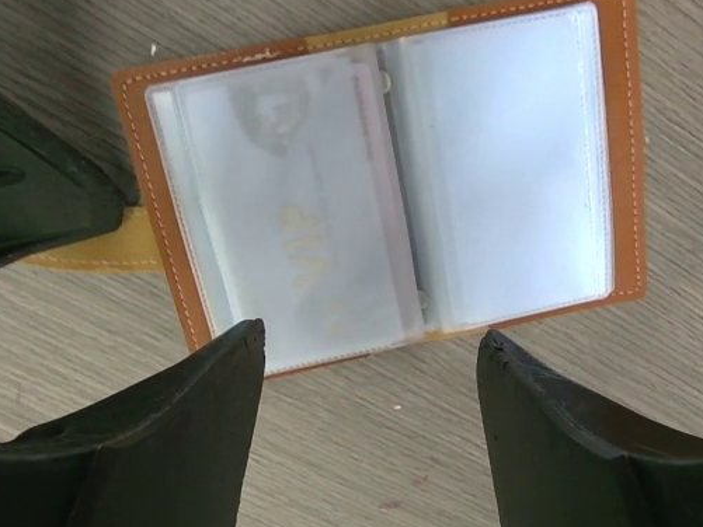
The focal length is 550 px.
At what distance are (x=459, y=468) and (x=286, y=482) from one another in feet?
0.217

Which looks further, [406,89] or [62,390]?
[62,390]

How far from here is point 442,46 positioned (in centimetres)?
16.2

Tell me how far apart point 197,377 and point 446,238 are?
0.316 ft

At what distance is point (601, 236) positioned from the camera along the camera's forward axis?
177mm

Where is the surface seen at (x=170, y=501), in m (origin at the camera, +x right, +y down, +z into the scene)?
(-0.028, 0.037, 0.085)

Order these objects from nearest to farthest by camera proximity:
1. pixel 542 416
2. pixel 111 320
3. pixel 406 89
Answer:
pixel 542 416
pixel 406 89
pixel 111 320

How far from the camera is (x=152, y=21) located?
166mm

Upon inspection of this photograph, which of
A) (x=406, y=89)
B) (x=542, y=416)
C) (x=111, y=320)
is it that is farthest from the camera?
(x=111, y=320)

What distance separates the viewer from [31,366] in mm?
194

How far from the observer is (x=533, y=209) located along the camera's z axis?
0.173 metres

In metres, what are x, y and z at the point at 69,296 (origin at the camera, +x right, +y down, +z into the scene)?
(-0.094, 0.011, 0.187)

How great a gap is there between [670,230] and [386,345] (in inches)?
4.19

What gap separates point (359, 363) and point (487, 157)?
83mm

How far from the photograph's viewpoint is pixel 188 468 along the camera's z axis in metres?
0.093

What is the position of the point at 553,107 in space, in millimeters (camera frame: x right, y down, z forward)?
(62, -48, 166)

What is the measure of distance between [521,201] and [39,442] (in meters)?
0.144

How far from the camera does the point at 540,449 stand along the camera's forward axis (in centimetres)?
8.9

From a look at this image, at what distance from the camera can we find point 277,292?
17.8cm

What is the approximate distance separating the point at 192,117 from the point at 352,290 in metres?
0.071

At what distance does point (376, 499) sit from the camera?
211 mm

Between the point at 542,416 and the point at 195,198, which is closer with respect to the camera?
the point at 542,416
